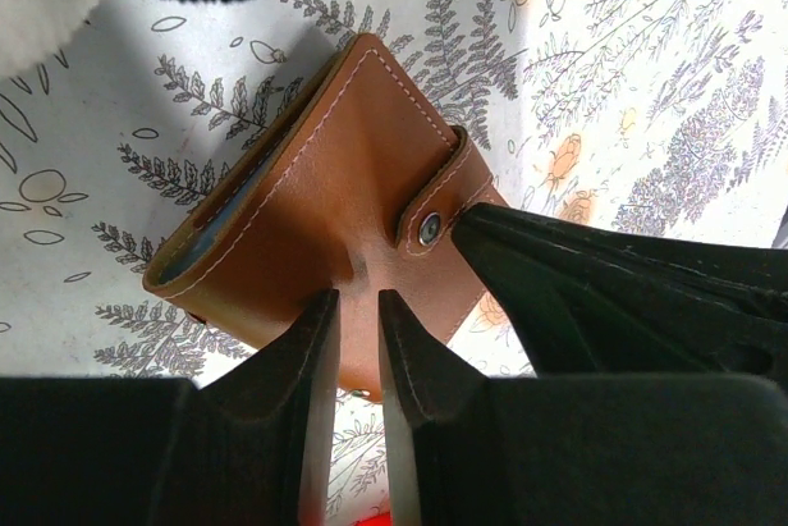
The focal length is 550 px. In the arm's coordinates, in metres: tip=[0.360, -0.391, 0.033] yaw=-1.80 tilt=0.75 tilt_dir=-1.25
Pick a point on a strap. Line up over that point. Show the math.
Strap: at (454, 187)
Going straight down, the gripper lands at: (354, 290)
Error right in the image ≈ 0.033 m
Error up in the image ≈ 0.023 m
Image right, in the arm's axes = (cos(yaw), sin(yaw)) = (cos(-1.80), sin(-1.80)) = (-0.227, -0.974)
Image up, in the arm's axes = (-sin(yaw), cos(yaw)) = (0.974, -0.227)
Move = error right × image right + error up × image up = 0.033 × (-0.227, -0.974) + 0.023 × (0.974, -0.227) = (0.015, -0.037) m
Goal = tip + move = (0.360, -0.391) + (0.015, -0.037) = (0.375, -0.428) m
Length of the move = √(0.015² + (-0.037)²) = 0.040 m
Lined up already (within 0.02 m)? 0.040 ≥ 0.02, so no
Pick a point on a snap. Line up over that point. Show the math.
Snap: at (429, 228)
Going straight down, the gripper lands at: (354, 290)
Error right in the image ≈ 0.024 m
Error up in the image ≈ 0.013 m
Image right, in the arm's axes = (cos(yaw), sin(yaw)) = (cos(-1.80), sin(-1.80)) = (-0.227, -0.974)
Image up, in the arm's axes = (-sin(yaw), cos(yaw)) = (0.974, -0.227)
Move = error right × image right + error up × image up = 0.024 × (-0.227, -0.974) + 0.013 × (0.974, -0.227) = (0.007, -0.026) m
Goal = tip + move = (0.360, -0.391) + (0.007, -0.026) = (0.367, -0.417) m
Length of the move = √(0.007² + (-0.026)²) = 0.027 m
Lined up already (within 0.02 m)? 0.027 ≥ 0.02, so no
